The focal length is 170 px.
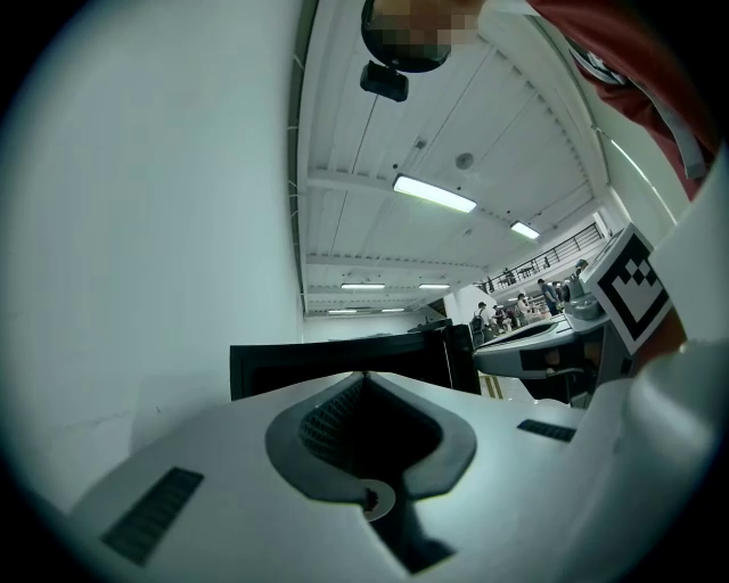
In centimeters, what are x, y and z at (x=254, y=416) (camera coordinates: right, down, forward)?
(-4.6, 5.2, 5.6)

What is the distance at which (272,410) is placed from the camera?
0.061m

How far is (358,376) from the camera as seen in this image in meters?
0.099

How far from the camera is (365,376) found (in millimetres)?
100

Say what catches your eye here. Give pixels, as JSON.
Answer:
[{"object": "fridge", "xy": [343, 359]}]

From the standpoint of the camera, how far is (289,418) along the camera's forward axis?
0.191 feet

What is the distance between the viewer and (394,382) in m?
0.092

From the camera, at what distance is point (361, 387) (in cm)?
9.9

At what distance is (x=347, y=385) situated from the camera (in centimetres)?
9.1

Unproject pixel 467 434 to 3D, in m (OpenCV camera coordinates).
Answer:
(0.038, 0.052, 0.047)

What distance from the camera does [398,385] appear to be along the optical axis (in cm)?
8.7
